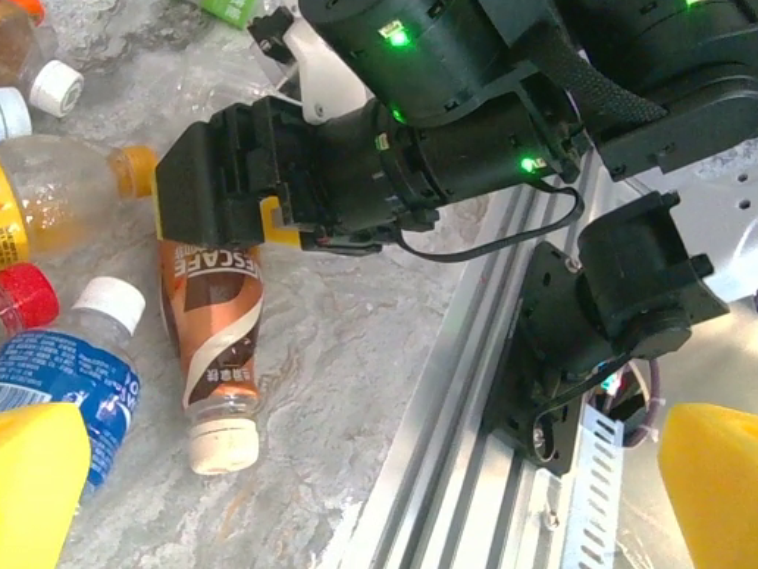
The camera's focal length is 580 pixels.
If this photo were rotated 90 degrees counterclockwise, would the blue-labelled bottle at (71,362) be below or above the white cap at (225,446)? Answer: below
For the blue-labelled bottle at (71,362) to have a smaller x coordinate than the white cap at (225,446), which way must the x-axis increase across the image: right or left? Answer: right
